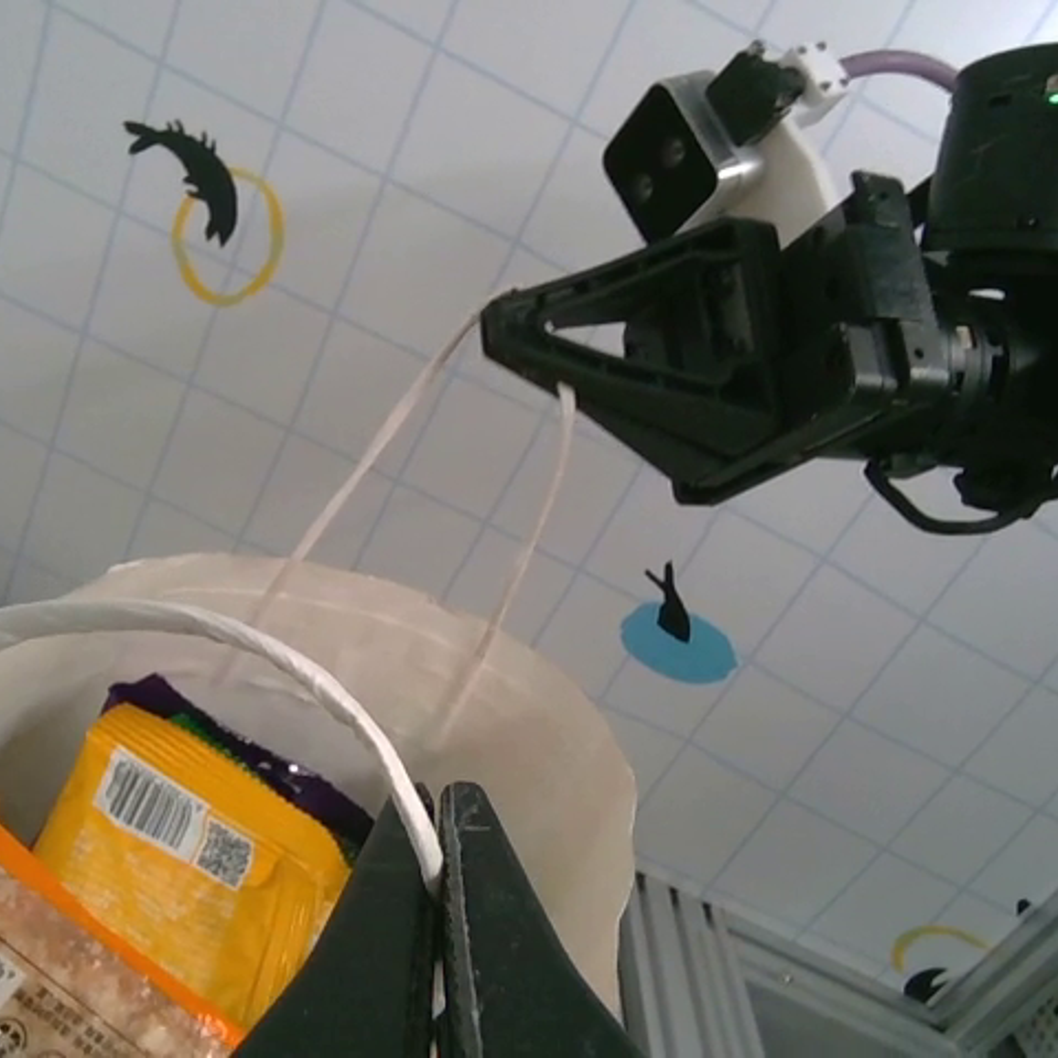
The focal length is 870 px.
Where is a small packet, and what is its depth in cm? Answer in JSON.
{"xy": [210, 871], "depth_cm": 22.5}
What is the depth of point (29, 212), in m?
0.524
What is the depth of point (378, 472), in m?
0.564
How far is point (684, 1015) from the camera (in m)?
0.555
